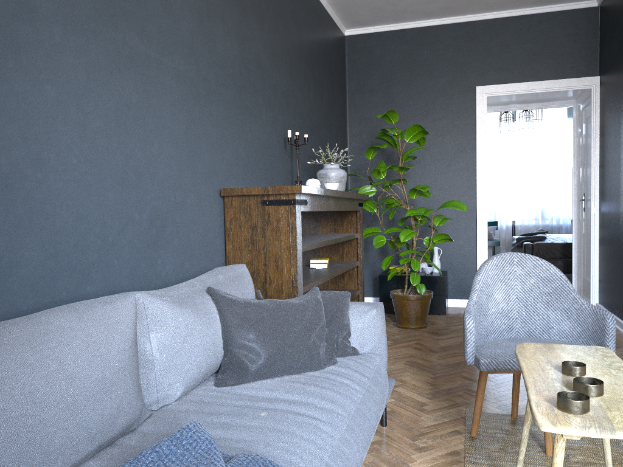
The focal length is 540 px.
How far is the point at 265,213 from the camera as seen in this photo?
9.33 ft

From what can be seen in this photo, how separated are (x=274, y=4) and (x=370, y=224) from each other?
2.77 m

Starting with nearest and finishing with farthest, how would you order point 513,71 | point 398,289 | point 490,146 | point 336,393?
point 336,393 → point 398,289 → point 513,71 → point 490,146

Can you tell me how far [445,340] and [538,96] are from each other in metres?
3.17

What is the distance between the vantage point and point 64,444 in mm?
1211

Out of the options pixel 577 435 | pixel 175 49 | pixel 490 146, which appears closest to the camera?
pixel 577 435

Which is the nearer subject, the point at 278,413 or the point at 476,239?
the point at 278,413

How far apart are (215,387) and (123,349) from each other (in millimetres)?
515

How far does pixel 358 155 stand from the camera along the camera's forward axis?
592 centimetres

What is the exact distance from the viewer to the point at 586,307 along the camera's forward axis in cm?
244

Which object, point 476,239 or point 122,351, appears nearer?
point 122,351

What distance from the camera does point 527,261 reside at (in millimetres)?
2615

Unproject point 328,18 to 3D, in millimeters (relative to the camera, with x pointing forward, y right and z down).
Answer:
(5201, 167, -2157)

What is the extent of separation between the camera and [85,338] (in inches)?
54.1

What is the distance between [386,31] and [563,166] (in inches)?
207

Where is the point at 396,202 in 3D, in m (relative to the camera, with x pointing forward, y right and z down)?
(4.80, 0.76, -0.35)

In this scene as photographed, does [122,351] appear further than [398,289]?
No

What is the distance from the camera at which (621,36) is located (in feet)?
14.6

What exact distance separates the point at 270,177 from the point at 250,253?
906 mm

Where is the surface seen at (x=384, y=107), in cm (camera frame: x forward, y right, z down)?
(581, 78, -145)

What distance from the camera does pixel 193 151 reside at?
2625 millimetres

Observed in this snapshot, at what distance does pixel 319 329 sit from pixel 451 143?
4030 mm

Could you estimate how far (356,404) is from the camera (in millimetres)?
1866
